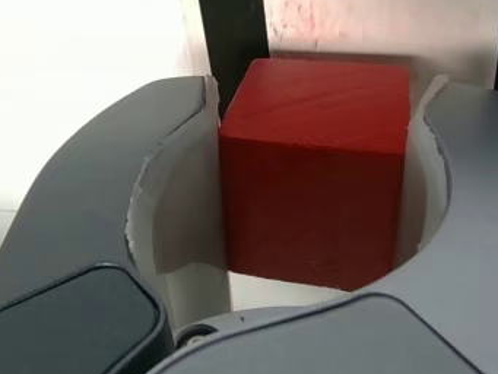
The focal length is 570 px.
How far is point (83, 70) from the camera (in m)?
0.18
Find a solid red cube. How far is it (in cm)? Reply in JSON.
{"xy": [314, 129], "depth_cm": 11.9}
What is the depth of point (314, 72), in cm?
14.2
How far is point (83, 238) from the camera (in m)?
0.08
